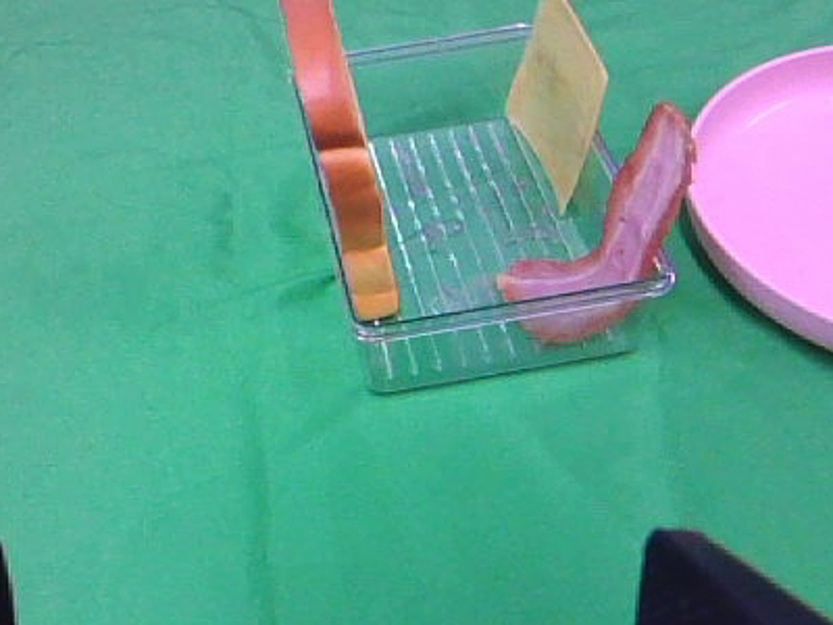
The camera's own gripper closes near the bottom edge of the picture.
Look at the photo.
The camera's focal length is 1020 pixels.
the bacon strip located at (650, 184) sideways correction: right 141mm
left or right from the fingertips to the green cloth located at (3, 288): left
forward distance from the fingertips along the approach axis to the green cloth: 382mm
